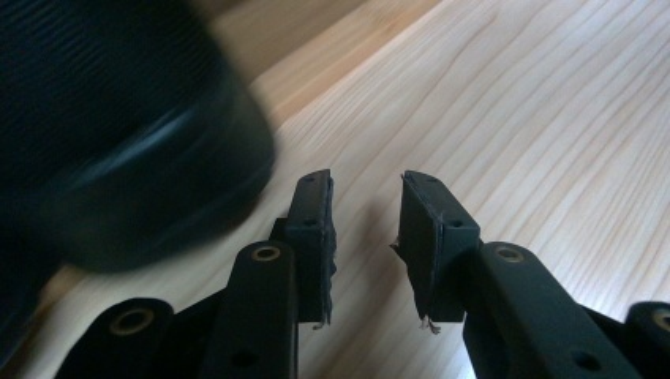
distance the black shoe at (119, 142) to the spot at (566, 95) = 16.7cm
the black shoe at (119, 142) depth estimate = 7.3cm
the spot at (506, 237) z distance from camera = 11.9cm
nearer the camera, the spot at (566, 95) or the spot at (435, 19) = the spot at (566, 95)
